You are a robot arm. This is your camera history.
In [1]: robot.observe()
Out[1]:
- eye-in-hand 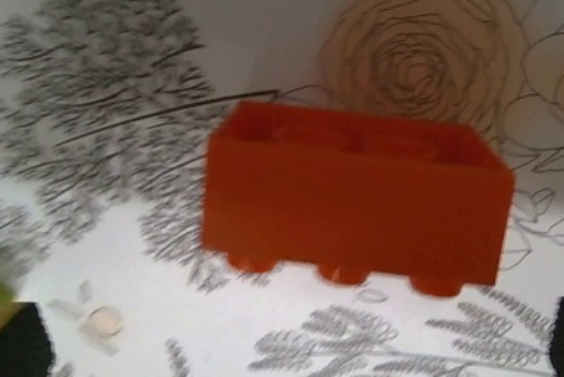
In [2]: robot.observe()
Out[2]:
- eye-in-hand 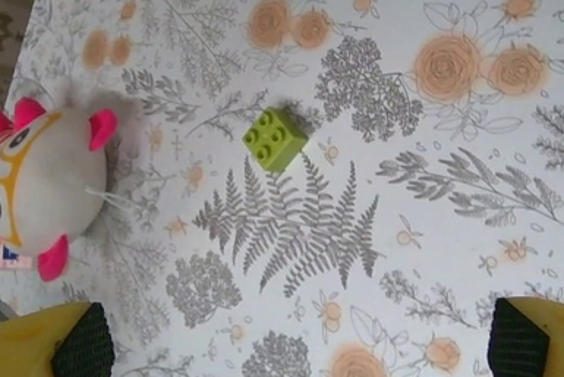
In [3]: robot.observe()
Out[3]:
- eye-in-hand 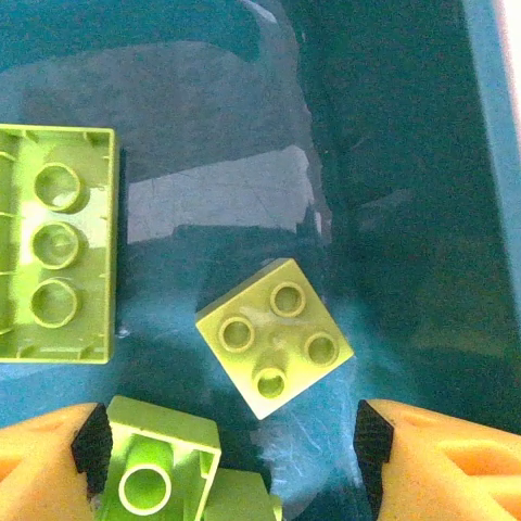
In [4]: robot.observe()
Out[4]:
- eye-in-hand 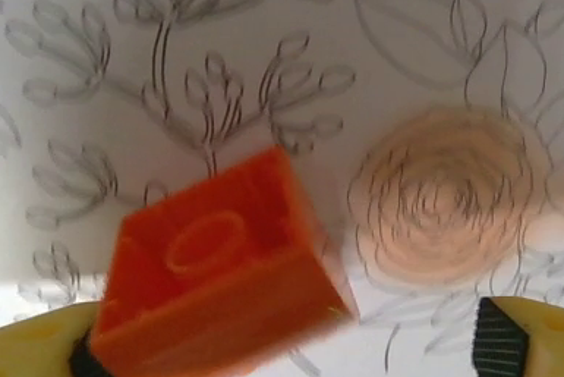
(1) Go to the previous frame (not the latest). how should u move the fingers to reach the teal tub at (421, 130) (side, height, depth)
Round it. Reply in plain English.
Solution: To bring the fingertips to the teal tub at (421, 130), the gripper must move 2 in to the right, 2 in up and 1 in forward.
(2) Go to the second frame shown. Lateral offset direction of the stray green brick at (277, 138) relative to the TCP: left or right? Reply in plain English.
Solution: Relative to my fingers, the stray green brick at (277, 138) is on my left.
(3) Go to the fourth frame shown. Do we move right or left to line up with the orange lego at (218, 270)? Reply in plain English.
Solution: With respect to the fingers, the orange lego at (218, 270) is located on the left.
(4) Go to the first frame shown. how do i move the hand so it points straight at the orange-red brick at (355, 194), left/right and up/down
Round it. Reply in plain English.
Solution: The end effector points straight at the orange-red brick at (355, 194) after shifting 0 in to the right and 1 in up.
